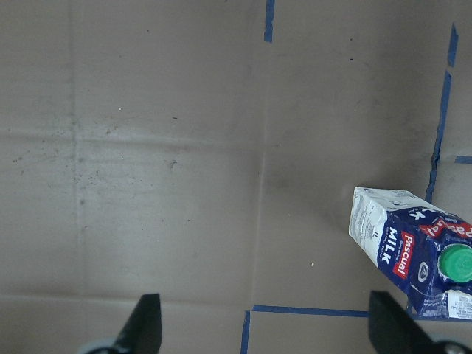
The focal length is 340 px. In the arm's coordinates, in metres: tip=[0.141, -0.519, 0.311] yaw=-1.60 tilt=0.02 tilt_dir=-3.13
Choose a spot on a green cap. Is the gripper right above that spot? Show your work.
Green cap: pixel (454, 262)
Where the gripper would land: (247, 192)
Offset right in the picture ≈ 0.168 m
Offset up in the picture ≈ -0.032 m
Picture right, in the arm's axes = (cos(yaw), sin(yaw)) = (cos(-1.60), sin(-1.60)) = (-0.029, -1.000)
Picture up, in the arm's axes = (-sin(yaw), cos(yaw)) = (1.000, -0.029)
Move = offset right * picture right + offset up * picture up = 0.168 * (-0.029, -1.000) + (-0.032) * (1.000, -0.029) = (-0.037, -0.167) m
Goal = tip + move = (0.141, -0.519) + (-0.037, -0.167) = (0.104, -0.686) m
Distance to move = sqrt((-0.037)^2 + (-0.167)^2) = 0.171 m
Lined up (within 0.02 m)? 0.171 >= 0.02, so no
